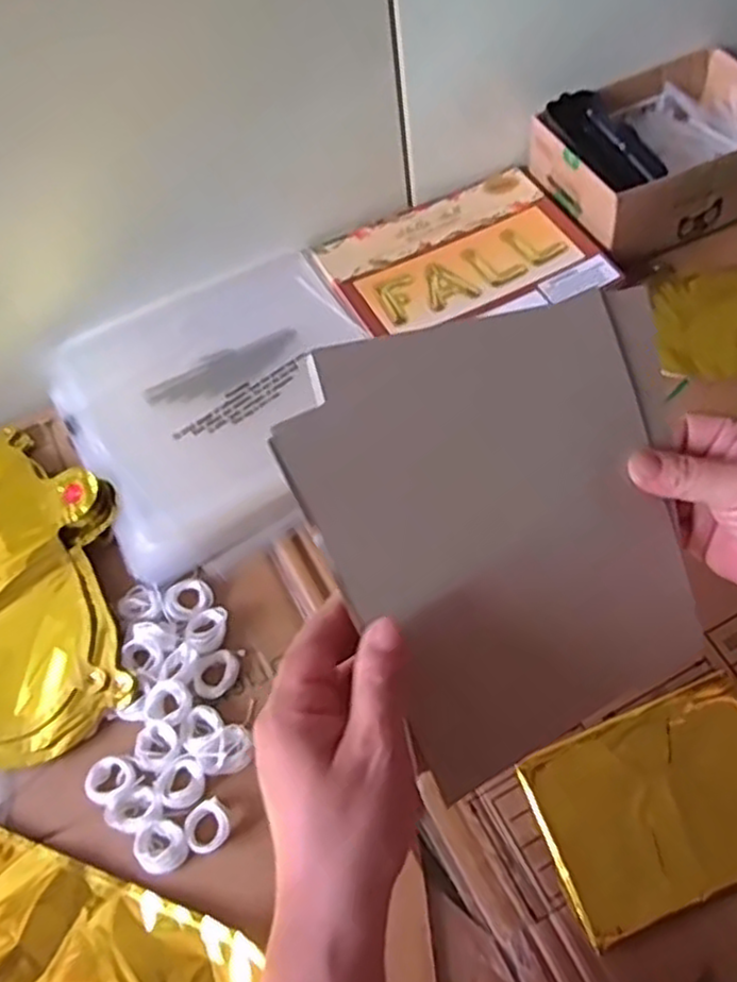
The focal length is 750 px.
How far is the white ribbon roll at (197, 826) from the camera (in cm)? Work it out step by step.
Edges: (196, 806), (217, 850)
Real size ~ 2.7 cm
Size in the image = sqrt((217 - 196)**2 + (850 - 806)**2) = 49 px
Depth = focal length * real size / size in the image = 750 * 2.7 / 49 = 41.3 cm
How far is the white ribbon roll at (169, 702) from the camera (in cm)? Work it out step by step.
Edges: (144, 702), (193, 702)
Real size ~ 2.9 cm
Size in the image = 193 - 144 = 49 px
Depth = focal length * real size / size in the image = 750 * 2.9 / 49 = 44.4 cm
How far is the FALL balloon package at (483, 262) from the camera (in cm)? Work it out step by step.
Edges: (349, 312), (575, 222)
Real size ~ 19.2 cm
Size in the image = sqrt((575 - 349)**2 + (312 - 222)**2) = 243 px
Depth = focal length * real size / size in the image = 750 * 19.2 / 243 = 59.3 cm
